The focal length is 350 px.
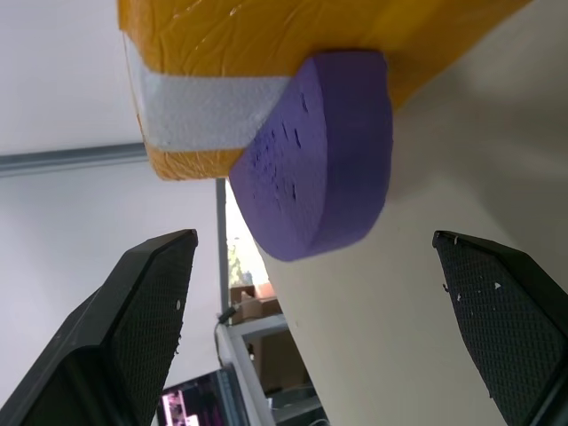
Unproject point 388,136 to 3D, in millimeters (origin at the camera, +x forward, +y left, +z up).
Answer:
(95, -28, 22)

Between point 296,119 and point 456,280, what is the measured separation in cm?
6.1

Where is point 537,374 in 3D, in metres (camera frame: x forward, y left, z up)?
(0.064, -0.047, -0.030)

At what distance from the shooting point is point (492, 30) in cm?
9.9

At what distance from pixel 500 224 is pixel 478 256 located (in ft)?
0.112

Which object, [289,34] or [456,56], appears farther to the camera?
[456,56]

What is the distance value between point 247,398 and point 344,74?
87.4cm

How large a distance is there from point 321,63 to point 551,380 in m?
0.081

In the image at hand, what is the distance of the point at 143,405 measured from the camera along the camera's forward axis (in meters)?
0.067

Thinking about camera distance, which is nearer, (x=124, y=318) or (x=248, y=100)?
(x=124, y=318)

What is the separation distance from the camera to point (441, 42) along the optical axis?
0.327 feet

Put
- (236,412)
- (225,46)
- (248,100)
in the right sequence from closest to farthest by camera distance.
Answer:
(225,46) → (248,100) → (236,412)

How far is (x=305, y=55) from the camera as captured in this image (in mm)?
88

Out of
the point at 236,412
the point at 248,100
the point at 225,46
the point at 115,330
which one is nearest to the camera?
the point at 115,330

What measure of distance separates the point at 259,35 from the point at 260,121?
0.044m

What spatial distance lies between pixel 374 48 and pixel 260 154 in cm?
5.5

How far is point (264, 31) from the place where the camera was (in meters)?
0.077

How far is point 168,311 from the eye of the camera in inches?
3.10

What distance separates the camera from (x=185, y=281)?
0.090 metres

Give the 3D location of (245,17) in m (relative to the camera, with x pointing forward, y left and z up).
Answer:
(0.072, 0.008, 0.041)

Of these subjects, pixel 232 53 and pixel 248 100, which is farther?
pixel 248 100

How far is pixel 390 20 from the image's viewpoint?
3.28 inches

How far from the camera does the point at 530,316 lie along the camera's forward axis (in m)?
0.065
